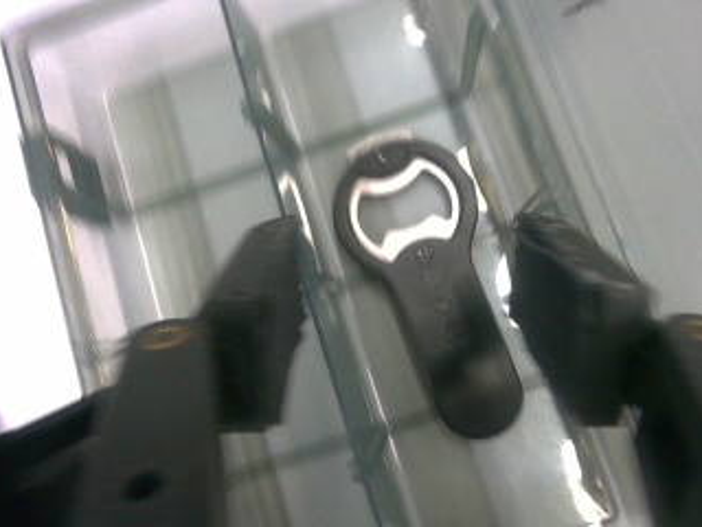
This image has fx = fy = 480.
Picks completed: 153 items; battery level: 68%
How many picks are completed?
153 items have been picked.

What's the 3D distance pixel column 106, row 339 to the bottle opener at column 433, row 282 in cm?
roughly 11.6 cm

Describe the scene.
A black bottle opener with a shiny metal opening lies in a clear plastic container with dividers. Dark gripper fingers reach in from both sides of the view.

The bottle opener at column 433, row 282 — depth in cm?
roughly 14.6 cm

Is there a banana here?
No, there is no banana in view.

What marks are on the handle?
A row of small, faint symbols

